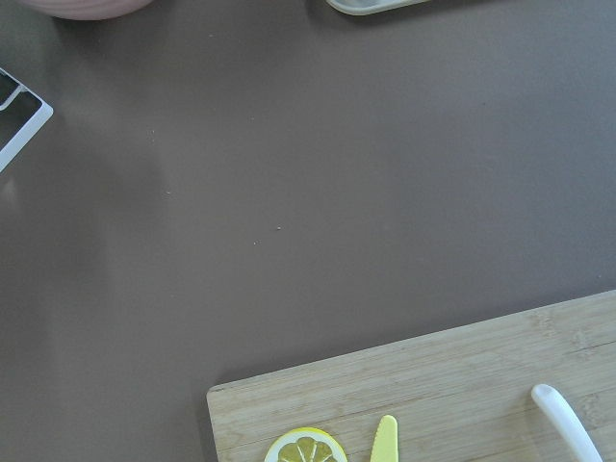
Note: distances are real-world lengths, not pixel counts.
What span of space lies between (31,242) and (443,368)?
32.1 cm

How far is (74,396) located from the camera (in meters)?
0.32

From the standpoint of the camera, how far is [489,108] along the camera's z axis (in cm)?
36.8

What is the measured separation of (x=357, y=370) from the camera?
1.032 feet

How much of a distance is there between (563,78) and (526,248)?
15.1 centimetres

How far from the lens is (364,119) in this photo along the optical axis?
365 millimetres

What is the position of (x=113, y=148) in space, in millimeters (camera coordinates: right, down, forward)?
(-156, -68, 358)

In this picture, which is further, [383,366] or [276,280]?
[276,280]

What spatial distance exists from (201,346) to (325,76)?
0.778ft

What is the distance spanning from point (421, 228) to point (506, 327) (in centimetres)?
9.4

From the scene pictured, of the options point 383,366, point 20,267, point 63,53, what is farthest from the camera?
point 63,53

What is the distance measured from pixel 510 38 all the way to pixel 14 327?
0.46 metres

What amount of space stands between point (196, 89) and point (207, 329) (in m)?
0.19

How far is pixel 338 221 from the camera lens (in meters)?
0.35

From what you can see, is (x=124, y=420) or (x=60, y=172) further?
(x=60, y=172)

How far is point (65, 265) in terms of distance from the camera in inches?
13.37

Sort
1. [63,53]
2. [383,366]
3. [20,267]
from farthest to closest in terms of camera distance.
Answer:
[63,53] > [20,267] > [383,366]

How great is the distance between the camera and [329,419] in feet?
1.01

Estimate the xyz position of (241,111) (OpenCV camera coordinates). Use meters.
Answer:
(-0.055, -0.100, 0.365)

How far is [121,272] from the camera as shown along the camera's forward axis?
33.9 cm

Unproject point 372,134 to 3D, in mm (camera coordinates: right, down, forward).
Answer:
(52, -81, 363)

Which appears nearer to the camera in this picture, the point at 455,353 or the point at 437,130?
the point at 455,353

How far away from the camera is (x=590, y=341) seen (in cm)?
32.1
